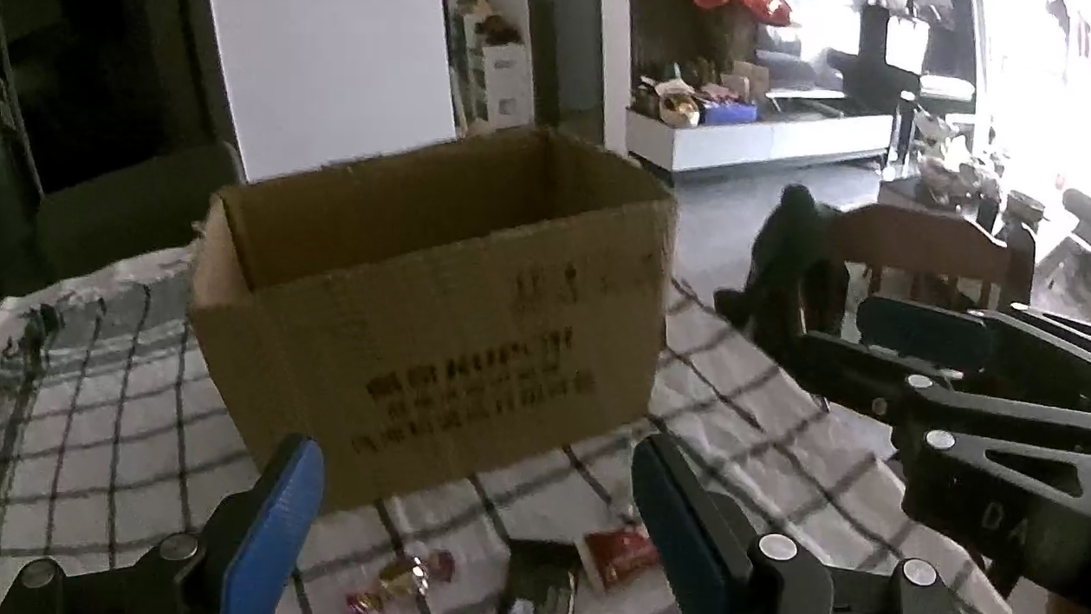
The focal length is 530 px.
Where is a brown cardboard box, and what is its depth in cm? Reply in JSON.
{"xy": [442, 310], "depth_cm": 22.8}
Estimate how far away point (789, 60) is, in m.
2.460
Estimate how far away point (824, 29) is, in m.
2.433
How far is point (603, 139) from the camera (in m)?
2.824
